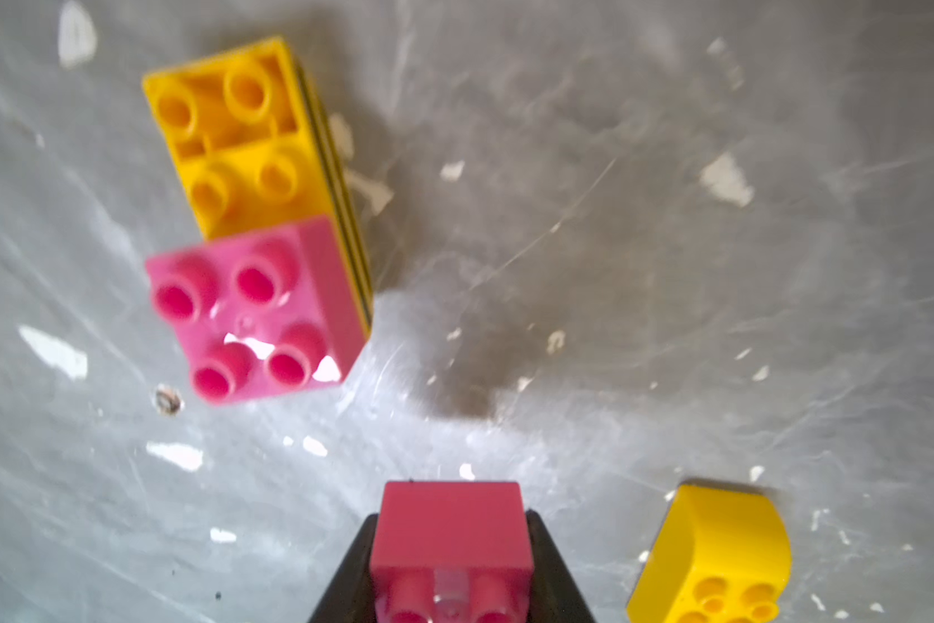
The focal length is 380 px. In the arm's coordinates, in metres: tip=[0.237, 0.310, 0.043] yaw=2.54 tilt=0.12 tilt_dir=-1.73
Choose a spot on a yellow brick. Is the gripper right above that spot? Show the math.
Yellow brick: at (710, 586)
Where the gripper would land: (448, 534)
Error right in the picture ≈ 0.084 m
Error up in the picture ≈ -0.037 m
Picture right, in the arm's axes = (cos(yaw), sin(yaw)) = (cos(2.54), sin(2.54)) = (-0.824, 0.566)
Picture up, in the arm's axes = (-sin(yaw), cos(yaw)) = (-0.566, -0.824)
Move = error right × picture right + error up × picture up = 0.084 × (-0.824, 0.566) + (-0.037) × (-0.566, -0.824) = (-0.048, 0.078) m
Goal = tip + move = (0.237, 0.310) + (-0.048, 0.078) = (0.189, 0.388) m
Distance to move = √((-0.048)² + 0.078²) = 0.092 m
Lined up (within 0.02 m)? 0.092 ≥ 0.02, so no
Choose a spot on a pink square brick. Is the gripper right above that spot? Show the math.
Pink square brick: at (450, 558)
Where the gripper would land: (448, 534)
Error right in the picture ≈ 0.001 m
Error up in the picture ≈ 0.014 m (measured parallel to the ground, though from here the point appears below the landing spot)
Picture right, in the arm's axes = (cos(yaw), sin(yaw)) = (cos(2.54), sin(2.54)) = (-0.824, 0.566)
Picture up, in the arm's axes = (-sin(yaw), cos(yaw)) = (-0.566, -0.824)
Move = error right × picture right + error up × picture up = 0.001 × (-0.824, 0.566) + 0.014 × (-0.566, -0.824) = (-0.009, -0.011) m
Goal = tip + move = (0.237, 0.310) + (-0.009, -0.011) = (0.228, 0.299) m
Distance to move = √((-0.009)² + (-0.011)²) = 0.014 m
Lined up (within 0.02 m)? 0.014 < 0.02, so yes
